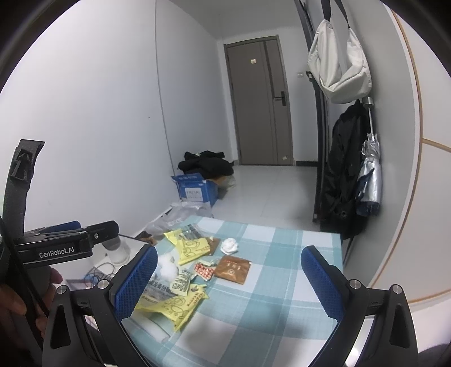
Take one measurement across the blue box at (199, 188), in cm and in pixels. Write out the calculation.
Physical span ≈ 38.3 cm
Opposite edges: (175, 182), (217, 193)
Span in pixels = √((217 - 175)² + (193 - 182)²) = 43 px
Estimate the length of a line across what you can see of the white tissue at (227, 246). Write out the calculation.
Physical span ≈ 3.8 cm
Opposite edges: (221, 250), (236, 242)
Span in pixels = √((236 - 221)² + (250 - 242)²) = 17 px
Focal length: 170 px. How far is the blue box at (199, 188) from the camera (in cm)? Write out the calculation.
Distance = focal length · physical span / span in pixels = 170 · 38.3 / 43 = 151.4 cm
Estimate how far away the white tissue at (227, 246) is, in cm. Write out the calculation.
Distance = focal length · physical span / span in pixels = 170 · 3.8 / 17 = 38.0 cm
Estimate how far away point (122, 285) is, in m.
0.063
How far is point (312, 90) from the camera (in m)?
1.818
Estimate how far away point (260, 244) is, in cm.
38.5
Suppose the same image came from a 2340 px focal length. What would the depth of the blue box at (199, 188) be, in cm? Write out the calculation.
Distance = focal length · physical span / span in pixels = 2340 · 38.3 / 43 = 2084.2 cm
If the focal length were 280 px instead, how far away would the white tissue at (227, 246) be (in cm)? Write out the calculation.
Distance = focal length · physical span / span in pixels = 280 · 3.8 / 17 = 62.6 cm
